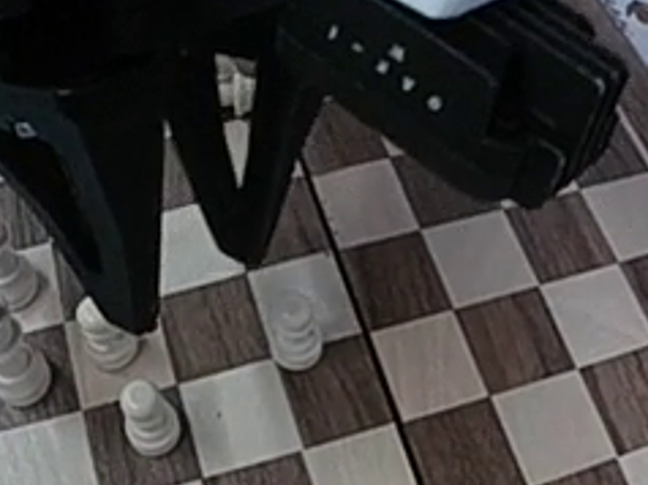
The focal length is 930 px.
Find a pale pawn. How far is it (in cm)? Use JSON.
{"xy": [148, 412], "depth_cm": 25.2}
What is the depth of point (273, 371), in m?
0.27
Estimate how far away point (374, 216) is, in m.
0.30
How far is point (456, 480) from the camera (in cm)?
25.8
